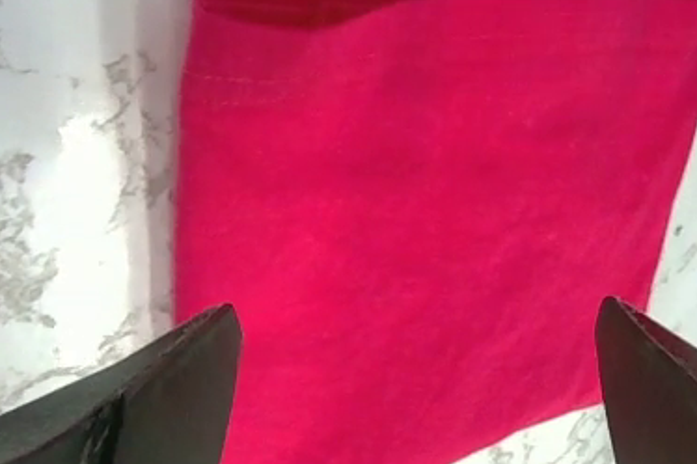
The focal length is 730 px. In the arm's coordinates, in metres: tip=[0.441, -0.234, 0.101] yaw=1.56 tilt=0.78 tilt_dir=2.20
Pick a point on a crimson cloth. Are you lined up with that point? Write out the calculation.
Crimson cloth: at (442, 92)
Spot straight below the gripper: (238, 198)
Error right in the image ≈ 0.067 m
Error up in the image ≈ 0.021 m
Image right, in the arm's axes = (cos(yaw), sin(yaw)) = (cos(1.56), sin(1.56)) = (0.011, 1.000)
Image up, in the arm's axes = (-sin(yaw), cos(yaw)) = (-1.000, 0.011)
Move = error right · image right + error up · image up = 0.067 · (0.011, 1.000) + 0.021 · (-1.000, 0.011) = (-0.020, 0.067) m
Target = tip + move = (0.441, -0.234) + (-0.020, 0.067) = (0.421, -0.167) m
Distance to move = √((-0.020)² + 0.067²) = 0.070 m
Lined up (within 0.02 m)? 0.070 ≥ 0.02, so no
